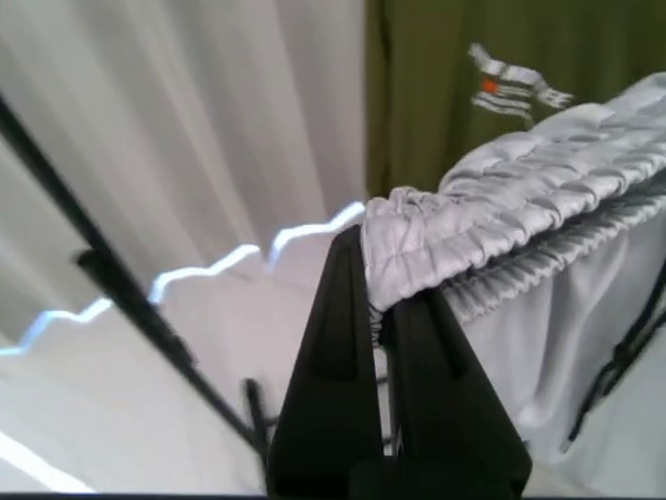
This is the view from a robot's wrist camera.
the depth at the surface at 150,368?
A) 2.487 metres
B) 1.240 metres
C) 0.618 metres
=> B)
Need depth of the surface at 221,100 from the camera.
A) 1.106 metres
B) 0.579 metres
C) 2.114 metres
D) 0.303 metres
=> A)
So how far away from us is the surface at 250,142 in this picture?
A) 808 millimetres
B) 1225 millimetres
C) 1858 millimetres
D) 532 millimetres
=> B)
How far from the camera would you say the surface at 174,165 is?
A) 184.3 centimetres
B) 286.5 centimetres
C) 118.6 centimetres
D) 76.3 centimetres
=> C)
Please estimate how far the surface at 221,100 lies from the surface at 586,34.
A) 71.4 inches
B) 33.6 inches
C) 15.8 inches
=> B)
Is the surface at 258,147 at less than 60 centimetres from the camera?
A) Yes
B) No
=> B)
